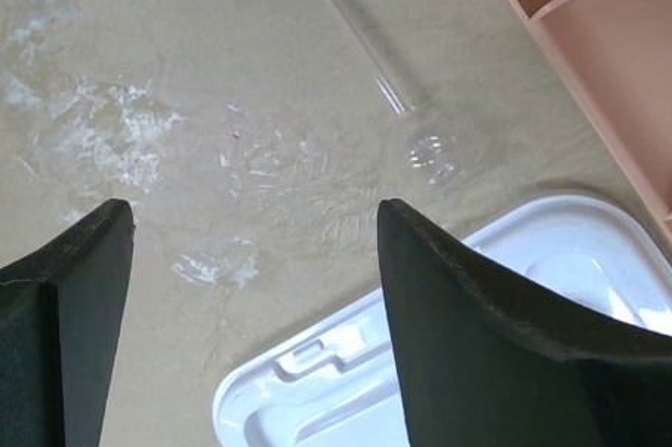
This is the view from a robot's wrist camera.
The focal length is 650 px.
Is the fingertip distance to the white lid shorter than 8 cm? no
